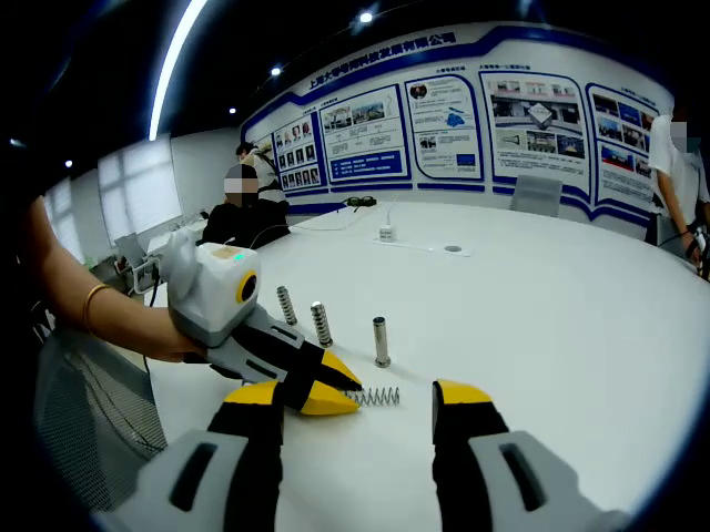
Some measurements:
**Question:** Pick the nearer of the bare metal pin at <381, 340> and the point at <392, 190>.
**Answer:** It looks like the bare metal pin at <381, 340> is nearer.

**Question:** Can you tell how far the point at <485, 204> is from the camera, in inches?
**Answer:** Around 74.3 in.

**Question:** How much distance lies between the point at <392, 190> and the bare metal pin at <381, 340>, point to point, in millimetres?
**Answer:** My estimate is 2490 mm.

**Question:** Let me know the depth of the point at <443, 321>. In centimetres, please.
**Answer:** 28.2 cm.

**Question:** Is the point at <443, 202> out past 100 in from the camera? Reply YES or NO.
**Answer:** NO

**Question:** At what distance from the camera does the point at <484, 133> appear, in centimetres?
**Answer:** It's roughly 156.7 cm from the lens.

